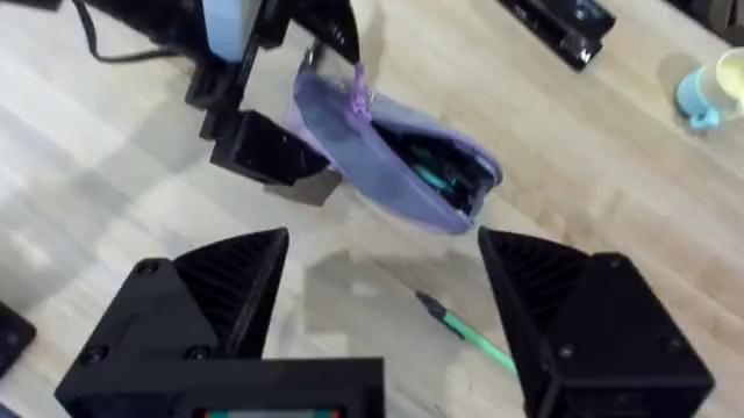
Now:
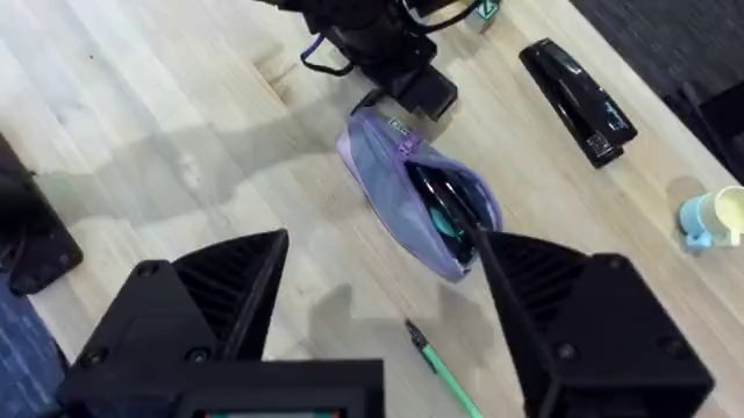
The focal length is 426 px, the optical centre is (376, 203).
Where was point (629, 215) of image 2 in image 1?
[624, 113]
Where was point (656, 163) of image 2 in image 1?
[638, 48]
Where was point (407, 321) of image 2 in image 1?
[418, 292]
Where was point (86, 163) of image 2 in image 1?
[3, 223]
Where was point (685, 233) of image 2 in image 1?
[687, 116]
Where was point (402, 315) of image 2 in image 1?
[411, 286]
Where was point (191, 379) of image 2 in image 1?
on the gripper
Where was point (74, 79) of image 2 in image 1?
out of view
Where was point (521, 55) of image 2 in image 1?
out of view
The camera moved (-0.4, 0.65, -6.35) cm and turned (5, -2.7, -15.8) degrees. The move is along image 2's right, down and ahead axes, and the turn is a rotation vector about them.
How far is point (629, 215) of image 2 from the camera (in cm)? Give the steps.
Same point in image 1: (624, 113)
Lens distortion: small
Without the rotation = (624, 113) rotated by (-5, 2.7, 15.8) degrees = (660, 223)
Shift in x = 660 - 629 = 31 px
Pixels from centre = 660 - 376 = 284 px
Depth = (focal length * move right - pixels from centre * move ahead) / shift = (426 * (-0.4) - 284 * (-6.35)) / 31 = (-170.4 - (-1803.4)) / 31 = 1633 / 31 = 52.7 cm
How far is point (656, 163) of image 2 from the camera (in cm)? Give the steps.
Same point in image 1: (638, 48)
Lens distortion: small
Without the rotation = (638, 48) rotated by (-5, 2.7, 15.8) degrees = (689, 164)
Shift in x = 689 - 656 = 33 px
Pixels from centre = 689 - 376 = 313 px
Depth = (focal length * move right - pixels from centre * move ahead) / shift = (426 * (-0.4) - 313 * (-6.35)) / 33 = (-170.4 - (-1987.55)) / 33 = 1817.15 / 33 = 55.1 cm
